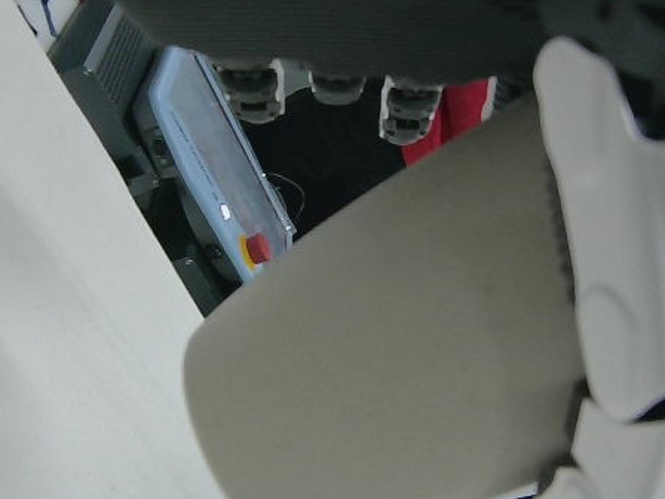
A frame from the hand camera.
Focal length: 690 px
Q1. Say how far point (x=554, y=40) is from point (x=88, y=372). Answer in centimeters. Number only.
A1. 33.6

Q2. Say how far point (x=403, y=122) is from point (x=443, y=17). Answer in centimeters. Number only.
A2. 9.3

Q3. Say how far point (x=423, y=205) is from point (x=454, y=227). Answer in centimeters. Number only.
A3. 0.7

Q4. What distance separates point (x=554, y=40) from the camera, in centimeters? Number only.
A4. 7.6

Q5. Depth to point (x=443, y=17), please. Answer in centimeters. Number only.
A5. 8.1

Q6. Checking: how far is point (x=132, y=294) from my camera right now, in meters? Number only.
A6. 0.437

